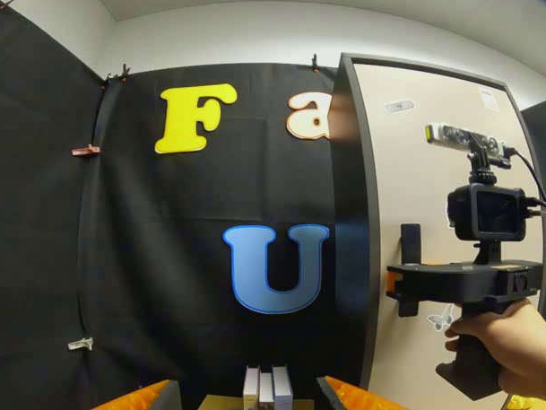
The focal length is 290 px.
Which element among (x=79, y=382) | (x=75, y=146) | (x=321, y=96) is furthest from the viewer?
(x=321, y=96)

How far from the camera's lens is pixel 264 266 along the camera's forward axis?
809mm

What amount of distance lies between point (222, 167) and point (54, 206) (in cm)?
53.5

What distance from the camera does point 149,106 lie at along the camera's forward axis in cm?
91.4

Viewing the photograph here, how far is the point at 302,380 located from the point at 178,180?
2.707 ft

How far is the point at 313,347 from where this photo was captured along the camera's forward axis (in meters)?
0.766

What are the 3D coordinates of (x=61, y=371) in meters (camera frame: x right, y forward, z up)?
(-0.604, 0.515, -0.517)

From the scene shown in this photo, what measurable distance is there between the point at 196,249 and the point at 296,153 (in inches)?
18.09

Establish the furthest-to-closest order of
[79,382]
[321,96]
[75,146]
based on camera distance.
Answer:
[321,96], [75,146], [79,382]

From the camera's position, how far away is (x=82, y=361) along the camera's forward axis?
2.046 feet

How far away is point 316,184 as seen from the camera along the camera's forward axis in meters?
0.881

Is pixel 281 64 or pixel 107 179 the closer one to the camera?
pixel 107 179

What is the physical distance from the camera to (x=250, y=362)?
2.469 feet

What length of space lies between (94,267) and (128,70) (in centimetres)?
90.2

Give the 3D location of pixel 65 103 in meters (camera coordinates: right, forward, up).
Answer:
(-0.642, 0.691, 0.406)

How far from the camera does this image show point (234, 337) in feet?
2.513

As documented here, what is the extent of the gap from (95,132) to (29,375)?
91.7 centimetres

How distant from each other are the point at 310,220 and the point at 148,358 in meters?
0.728

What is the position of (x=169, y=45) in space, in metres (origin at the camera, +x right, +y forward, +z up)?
(-0.421, 1.032, 0.828)

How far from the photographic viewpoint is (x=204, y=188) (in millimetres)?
860

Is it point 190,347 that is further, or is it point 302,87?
point 302,87

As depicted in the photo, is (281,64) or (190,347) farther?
(281,64)

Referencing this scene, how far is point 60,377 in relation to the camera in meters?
0.501
